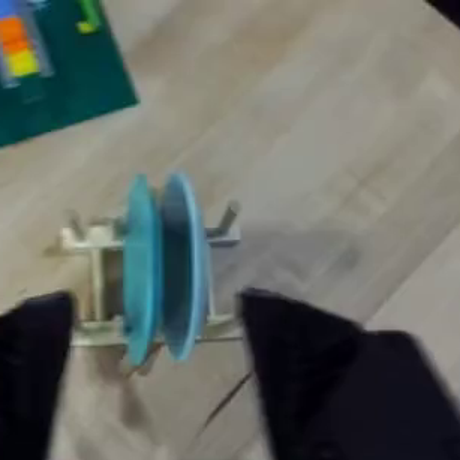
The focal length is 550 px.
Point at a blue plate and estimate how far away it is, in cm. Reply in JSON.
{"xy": [141, 237], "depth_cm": 30.3}
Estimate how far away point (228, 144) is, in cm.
41.9
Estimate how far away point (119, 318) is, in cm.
38.2
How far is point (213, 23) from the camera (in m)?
0.44
